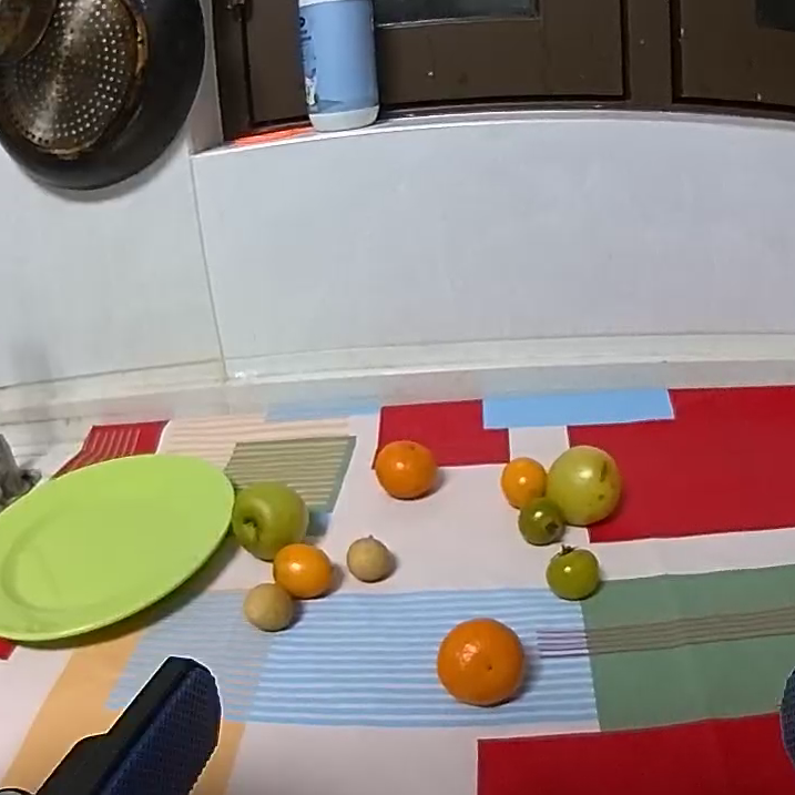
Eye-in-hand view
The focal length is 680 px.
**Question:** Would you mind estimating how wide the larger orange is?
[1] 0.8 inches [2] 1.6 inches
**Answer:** [2]

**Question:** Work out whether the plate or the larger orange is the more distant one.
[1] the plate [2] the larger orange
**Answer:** [1]

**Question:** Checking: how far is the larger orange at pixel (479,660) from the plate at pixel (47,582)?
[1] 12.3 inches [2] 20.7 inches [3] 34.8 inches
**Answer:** [1]

